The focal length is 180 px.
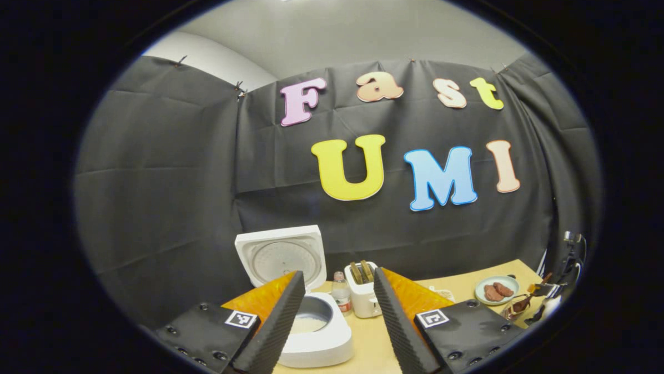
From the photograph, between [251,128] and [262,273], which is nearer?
[262,273]

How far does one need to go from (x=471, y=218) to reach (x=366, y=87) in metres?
0.920

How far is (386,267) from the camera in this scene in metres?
0.756

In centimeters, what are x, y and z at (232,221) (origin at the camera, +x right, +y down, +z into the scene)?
(-59.0, 22.3, 90.9)

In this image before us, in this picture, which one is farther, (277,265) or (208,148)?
(208,148)

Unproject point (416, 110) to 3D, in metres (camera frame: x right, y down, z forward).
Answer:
(0.406, -0.427, 0.720)

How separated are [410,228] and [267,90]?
1.287 meters

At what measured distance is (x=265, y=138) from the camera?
0.965 m

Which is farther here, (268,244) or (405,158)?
(405,158)

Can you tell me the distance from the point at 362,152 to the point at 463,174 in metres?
0.498

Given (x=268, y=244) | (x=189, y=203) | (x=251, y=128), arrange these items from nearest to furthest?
(x=268, y=244) < (x=189, y=203) < (x=251, y=128)

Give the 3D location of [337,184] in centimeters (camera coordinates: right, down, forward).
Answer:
(2.5, -1.5, 83.6)

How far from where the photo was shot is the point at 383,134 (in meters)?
0.787

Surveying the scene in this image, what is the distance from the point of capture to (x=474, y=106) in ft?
1.970

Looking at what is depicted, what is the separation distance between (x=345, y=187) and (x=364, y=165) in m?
0.147

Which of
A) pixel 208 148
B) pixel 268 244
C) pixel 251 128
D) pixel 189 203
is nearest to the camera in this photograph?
pixel 268 244

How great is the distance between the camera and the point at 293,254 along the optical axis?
0.476 metres

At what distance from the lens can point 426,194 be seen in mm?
708

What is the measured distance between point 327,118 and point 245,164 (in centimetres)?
57.8

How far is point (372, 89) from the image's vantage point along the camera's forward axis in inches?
31.37

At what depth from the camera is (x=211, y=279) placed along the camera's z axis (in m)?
0.638

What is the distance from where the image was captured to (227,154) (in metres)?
0.951

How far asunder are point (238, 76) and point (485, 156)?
242.6cm
